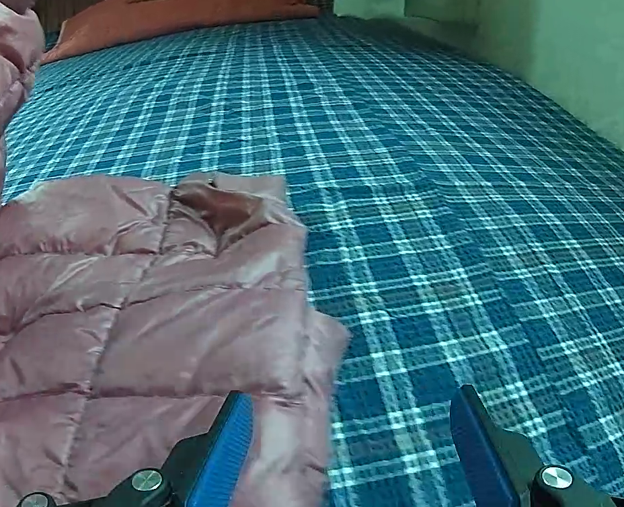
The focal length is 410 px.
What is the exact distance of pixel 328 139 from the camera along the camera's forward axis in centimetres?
42.7

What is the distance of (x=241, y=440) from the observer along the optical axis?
0.101 meters

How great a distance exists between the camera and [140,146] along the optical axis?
442 mm

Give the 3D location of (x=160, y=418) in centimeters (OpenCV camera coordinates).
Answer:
(-6.2, 6.4, 14.8)

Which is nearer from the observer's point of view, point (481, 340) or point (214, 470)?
point (214, 470)

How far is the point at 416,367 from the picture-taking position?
0.206m

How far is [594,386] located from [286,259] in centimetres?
19.7

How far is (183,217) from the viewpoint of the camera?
29.9cm

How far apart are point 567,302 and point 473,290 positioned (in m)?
0.070

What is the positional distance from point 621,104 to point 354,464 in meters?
0.616

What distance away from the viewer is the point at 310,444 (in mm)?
148

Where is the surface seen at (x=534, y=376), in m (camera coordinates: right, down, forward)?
(0.123, 0.066, 0.198)

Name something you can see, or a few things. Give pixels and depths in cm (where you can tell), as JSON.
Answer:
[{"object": "whole bed", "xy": [516, 222], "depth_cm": 31.1}, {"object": "pink puffer jacket", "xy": [99, 356]}]

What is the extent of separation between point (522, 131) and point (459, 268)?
12.85 inches

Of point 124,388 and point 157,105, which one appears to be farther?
point 157,105

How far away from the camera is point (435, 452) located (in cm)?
17.0

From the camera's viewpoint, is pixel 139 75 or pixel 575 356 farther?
pixel 139 75

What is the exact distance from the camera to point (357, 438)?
176mm
